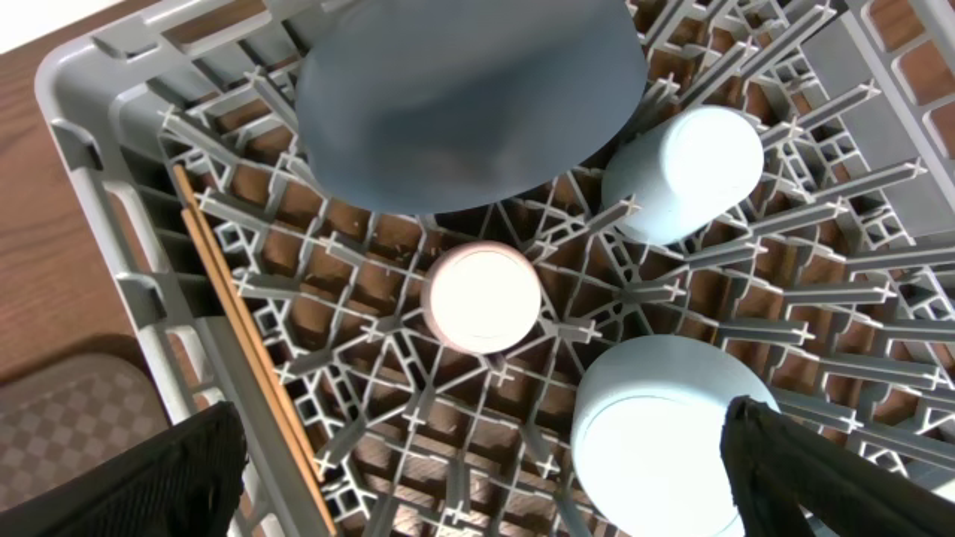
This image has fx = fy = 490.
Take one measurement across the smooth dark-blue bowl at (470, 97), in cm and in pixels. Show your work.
Actual span ~ 17.4 cm
Edge pixels: (296, 108), (634, 108)
Apparent span = 634 - 296 = 338 px
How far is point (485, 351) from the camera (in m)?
0.248
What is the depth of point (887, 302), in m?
0.349
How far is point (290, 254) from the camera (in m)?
0.350
